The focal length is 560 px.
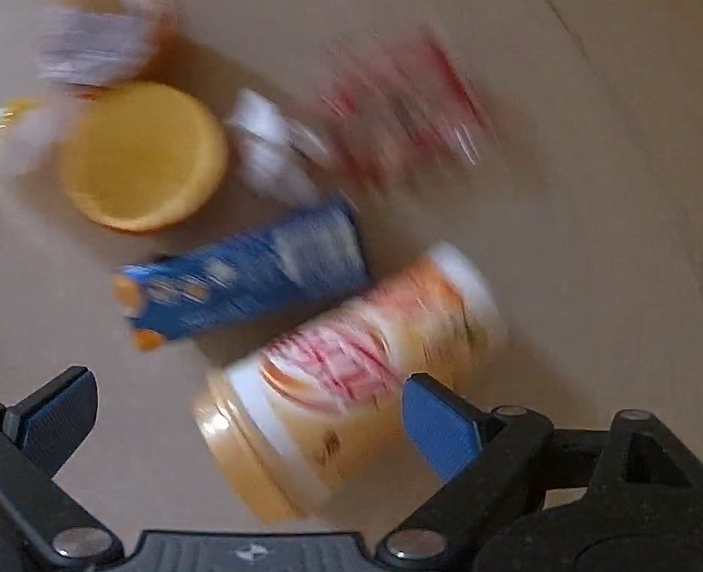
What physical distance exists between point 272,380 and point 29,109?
20.3 cm

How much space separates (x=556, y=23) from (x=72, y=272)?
30.5 cm

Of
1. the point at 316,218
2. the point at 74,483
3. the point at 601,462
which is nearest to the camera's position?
the point at 601,462

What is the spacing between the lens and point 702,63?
11.13 inches

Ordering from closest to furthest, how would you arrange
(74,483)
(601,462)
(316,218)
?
1. (601,462)
2. (316,218)
3. (74,483)

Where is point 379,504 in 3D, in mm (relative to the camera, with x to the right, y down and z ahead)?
(18, 113, 276)

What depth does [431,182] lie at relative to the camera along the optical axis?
0.910ft

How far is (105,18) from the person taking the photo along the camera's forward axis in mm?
232

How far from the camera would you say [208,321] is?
0.237m

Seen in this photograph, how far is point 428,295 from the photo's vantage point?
22.0 cm

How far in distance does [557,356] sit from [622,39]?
185mm

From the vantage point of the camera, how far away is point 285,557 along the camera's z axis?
5.7cm

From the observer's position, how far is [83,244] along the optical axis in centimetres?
27.8

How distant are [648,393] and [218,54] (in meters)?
0.301

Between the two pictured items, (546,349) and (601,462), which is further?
(546,349)

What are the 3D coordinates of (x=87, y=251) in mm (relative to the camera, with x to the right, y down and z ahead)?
(-141, -17, 278)

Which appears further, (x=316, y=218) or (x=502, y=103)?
(x=502, y=103)

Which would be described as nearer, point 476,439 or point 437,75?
point 476,439

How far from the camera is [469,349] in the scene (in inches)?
8.89

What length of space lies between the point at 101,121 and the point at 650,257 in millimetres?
295

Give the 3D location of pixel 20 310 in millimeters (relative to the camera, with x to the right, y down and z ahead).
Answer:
(-182, 16, 274)

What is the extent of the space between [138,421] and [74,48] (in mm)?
196

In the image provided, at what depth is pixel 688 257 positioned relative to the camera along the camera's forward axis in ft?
0.924
